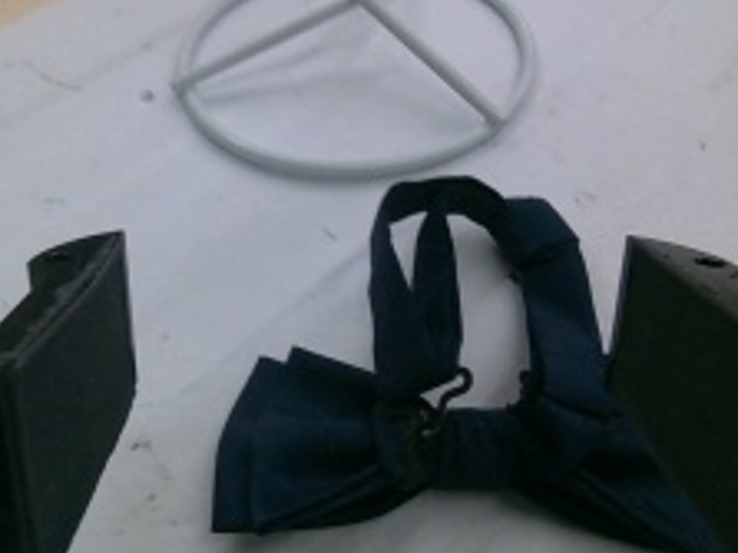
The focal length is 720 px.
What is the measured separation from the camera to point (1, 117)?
262mm

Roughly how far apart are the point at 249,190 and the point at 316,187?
0.022m

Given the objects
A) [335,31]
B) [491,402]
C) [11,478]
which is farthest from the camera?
[335,31]

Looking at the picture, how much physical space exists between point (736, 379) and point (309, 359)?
0.119 meters

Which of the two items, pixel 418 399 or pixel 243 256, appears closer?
pixel 418 399

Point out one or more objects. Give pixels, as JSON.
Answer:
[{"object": "white wire stand", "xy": [355, 71]}, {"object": "dark blue bow tie", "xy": [445, 422]}]

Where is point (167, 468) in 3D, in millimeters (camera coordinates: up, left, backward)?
(-48, 51, -179)

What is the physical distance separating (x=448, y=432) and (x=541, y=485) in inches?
0.92

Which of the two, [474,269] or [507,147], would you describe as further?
[507,147]

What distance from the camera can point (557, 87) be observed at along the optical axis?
0.265 metres

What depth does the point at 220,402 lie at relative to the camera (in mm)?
190

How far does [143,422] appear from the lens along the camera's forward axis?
0.612 ft

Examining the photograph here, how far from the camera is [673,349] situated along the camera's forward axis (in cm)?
9.3

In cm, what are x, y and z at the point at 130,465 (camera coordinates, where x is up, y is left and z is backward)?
(-4.8, 6.1, -18.0)

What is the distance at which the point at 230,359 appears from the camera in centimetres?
19.8

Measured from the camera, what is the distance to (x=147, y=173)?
243 millimetres

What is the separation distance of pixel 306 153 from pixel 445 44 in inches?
3.11

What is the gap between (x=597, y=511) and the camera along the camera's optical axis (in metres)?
0.166
